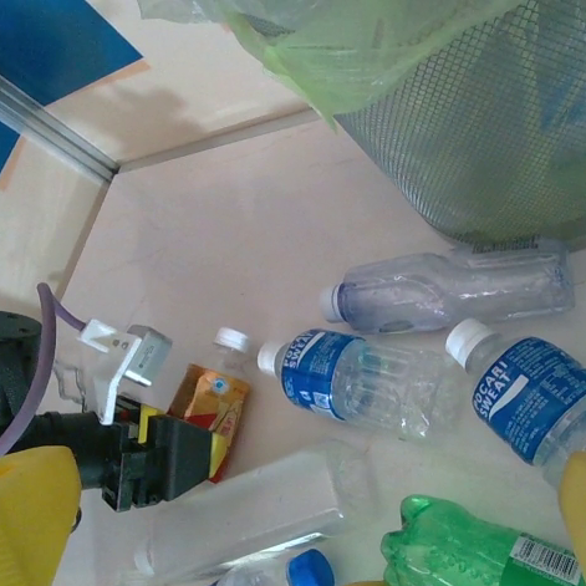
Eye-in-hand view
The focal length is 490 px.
**To crop the blue-labelled bottle near 407,392 out of the photo while keeping the green bottle near 448,553, which edge should you trim from: top or bottom?**
top

**Using the usual image convention with the origin at the top-left corner, which has a smaller row index: the green bottle near 448,553 or the blue-labelled bottle near 407,392?**
the blue-labelled bottle

